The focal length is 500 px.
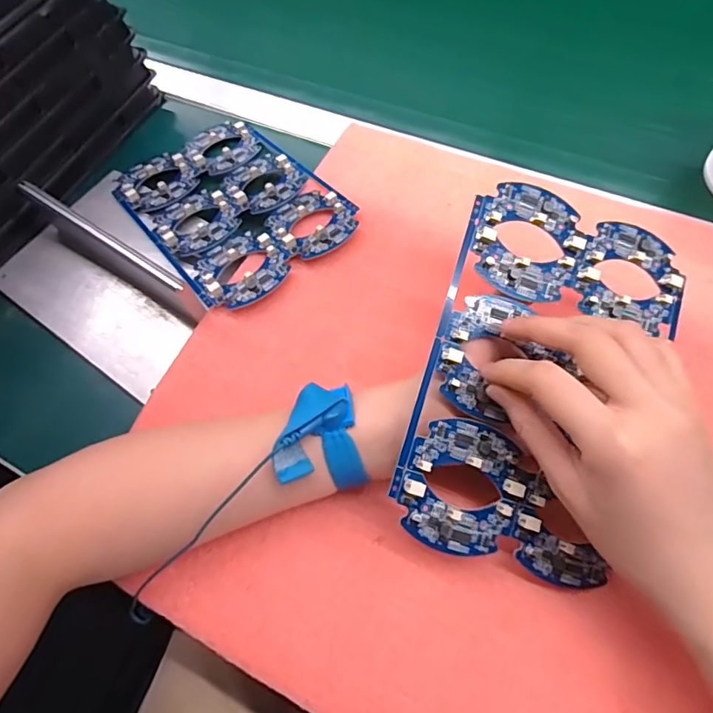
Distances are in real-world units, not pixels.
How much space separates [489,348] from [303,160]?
0.26 meters

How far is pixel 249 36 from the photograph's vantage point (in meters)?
0.59

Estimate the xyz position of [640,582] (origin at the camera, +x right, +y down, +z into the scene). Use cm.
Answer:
(12.1, 9.5, 22.1)

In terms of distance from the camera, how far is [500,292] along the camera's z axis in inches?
10.90

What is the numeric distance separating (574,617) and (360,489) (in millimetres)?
132

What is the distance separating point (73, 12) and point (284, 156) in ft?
0.65

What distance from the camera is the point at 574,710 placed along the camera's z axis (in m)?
0.26

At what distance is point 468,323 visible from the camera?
0.887ft

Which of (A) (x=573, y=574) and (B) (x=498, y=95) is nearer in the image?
(A) (x=573, y=574)

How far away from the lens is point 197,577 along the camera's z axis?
11.95 inches

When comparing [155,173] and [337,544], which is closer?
[337,544]

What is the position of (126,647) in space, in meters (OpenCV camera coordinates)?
(-0.278, 0.348, 0.645)

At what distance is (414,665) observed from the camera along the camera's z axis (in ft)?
0.90

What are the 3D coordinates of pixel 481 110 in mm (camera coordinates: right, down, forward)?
(182, -358, 689)

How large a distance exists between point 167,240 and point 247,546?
0.757 feet

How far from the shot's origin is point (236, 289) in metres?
0.35

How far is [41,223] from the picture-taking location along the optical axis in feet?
1.40

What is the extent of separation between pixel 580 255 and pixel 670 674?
21.8 centimetres

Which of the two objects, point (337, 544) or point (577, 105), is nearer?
point (337, 544)

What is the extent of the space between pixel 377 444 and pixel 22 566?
0.578 feet

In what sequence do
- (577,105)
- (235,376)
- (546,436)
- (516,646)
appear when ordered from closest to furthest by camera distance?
(546,436) < (516,646) < (235,376) < (577,105)

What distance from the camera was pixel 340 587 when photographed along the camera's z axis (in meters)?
0.29

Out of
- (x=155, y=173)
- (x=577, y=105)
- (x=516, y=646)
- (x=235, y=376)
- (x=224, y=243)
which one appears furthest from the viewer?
(x=577, y=105)
